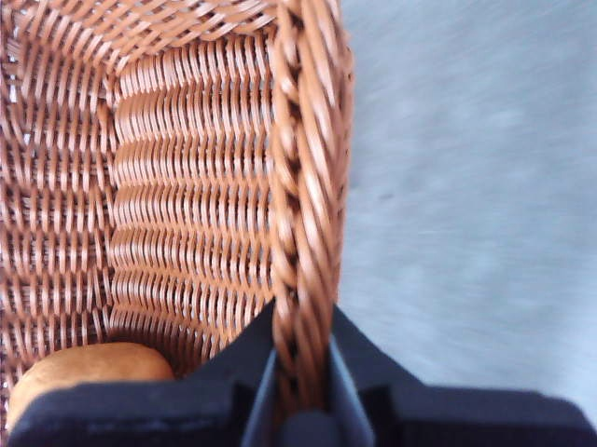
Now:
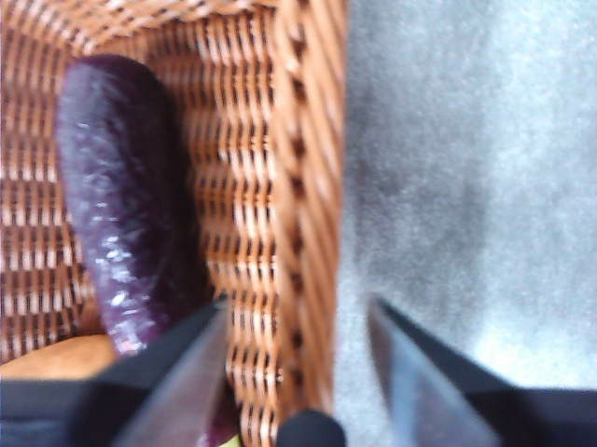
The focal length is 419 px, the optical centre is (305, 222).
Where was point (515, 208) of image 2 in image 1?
out of view
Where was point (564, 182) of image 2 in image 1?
out of view
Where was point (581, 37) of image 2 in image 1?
out of view
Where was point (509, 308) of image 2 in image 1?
out of view
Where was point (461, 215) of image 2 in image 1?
out of view
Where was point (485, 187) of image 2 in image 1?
out of view
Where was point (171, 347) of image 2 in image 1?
on the gripper
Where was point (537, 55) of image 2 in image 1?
out of view
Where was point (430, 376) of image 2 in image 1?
on the gripper
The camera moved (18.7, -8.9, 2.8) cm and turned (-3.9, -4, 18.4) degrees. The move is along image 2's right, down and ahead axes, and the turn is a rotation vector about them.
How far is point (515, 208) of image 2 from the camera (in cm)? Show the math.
Match in image 1: out of view, so can't triangulate
Estimated depth ≈ 13.0 cm
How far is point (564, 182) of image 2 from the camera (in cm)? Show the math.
Match in image 1: out of view, so can't triangulate
Estimated depth ≈ 12.3 cm
